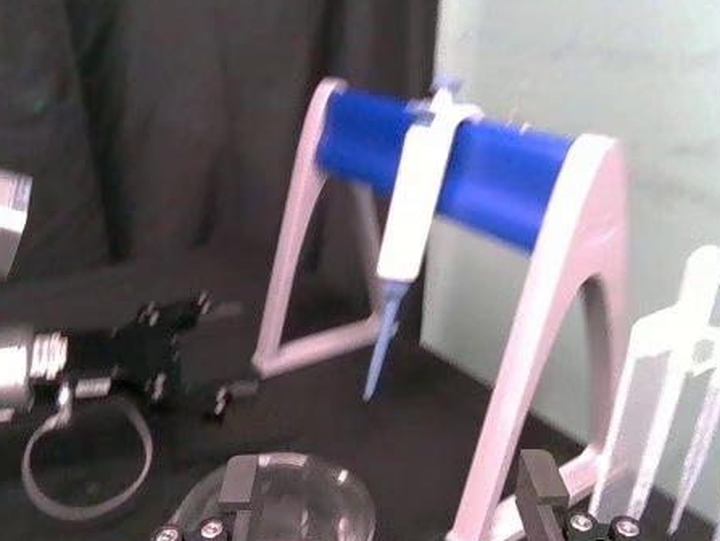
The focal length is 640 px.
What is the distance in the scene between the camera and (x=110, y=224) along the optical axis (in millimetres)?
828

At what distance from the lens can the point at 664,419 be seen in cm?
36.3

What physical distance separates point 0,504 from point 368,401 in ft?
1.009

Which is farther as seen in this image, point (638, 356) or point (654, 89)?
point (654, 89)

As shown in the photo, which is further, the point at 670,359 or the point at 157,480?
the point at 157,480

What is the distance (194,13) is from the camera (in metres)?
0.780

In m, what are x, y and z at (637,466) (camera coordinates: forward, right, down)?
(0.382, 0.166, 0.117)

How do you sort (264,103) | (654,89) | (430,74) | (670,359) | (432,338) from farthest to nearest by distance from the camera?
(432,338) > (430,74) > (264,103) > (654,89) > (670,359)

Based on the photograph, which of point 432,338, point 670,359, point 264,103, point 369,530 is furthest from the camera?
point 432,338

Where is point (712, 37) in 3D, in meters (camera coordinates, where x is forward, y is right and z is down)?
(0.651, 0.358, -0.237)

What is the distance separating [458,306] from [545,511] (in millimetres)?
918

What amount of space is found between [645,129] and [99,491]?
0.666m

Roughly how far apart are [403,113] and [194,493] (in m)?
0.307

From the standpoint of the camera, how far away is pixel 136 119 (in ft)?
2.613

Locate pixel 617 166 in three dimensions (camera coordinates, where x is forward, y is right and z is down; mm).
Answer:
(361, 145, -59)

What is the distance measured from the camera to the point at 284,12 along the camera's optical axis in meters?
0.831

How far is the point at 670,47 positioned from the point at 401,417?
1.601 feet

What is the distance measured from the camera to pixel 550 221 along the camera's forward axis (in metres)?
0.363

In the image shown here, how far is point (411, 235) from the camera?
0.435 m

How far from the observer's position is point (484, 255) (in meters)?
0.981

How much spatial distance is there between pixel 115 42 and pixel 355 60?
1.040 feet

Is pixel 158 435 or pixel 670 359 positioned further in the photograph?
pixel 158 435

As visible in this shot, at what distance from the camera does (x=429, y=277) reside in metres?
1.093
